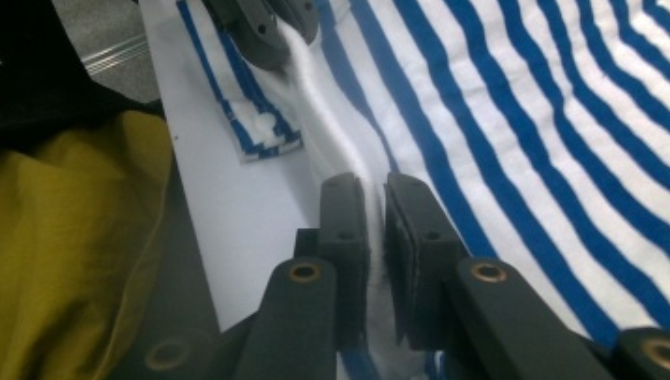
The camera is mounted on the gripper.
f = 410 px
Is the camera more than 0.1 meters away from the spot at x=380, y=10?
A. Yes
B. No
A

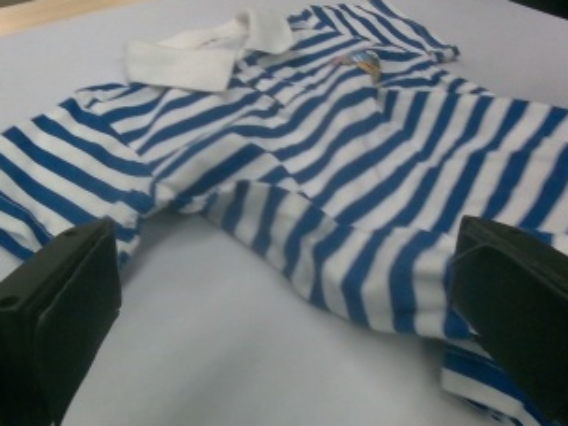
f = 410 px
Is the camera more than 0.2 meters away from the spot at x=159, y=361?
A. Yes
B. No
B

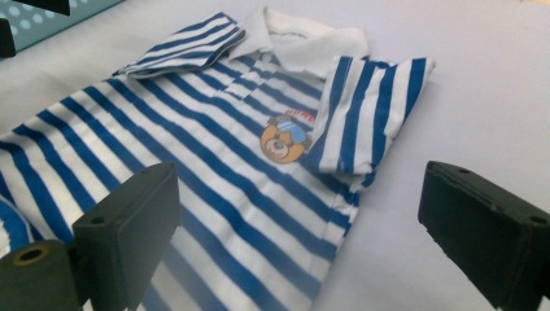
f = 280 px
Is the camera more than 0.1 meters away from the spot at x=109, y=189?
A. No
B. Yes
B

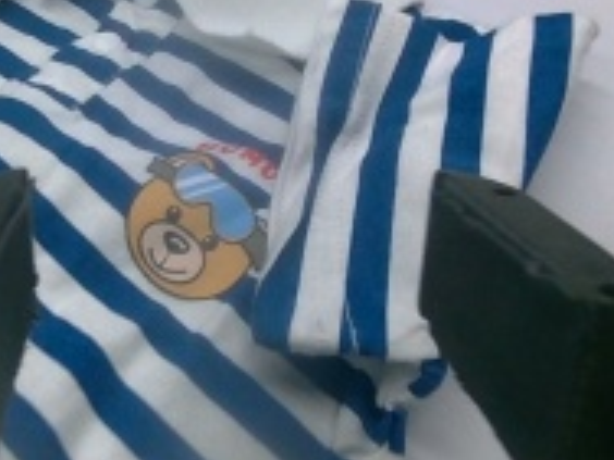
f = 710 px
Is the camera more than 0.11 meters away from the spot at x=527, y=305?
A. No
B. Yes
A

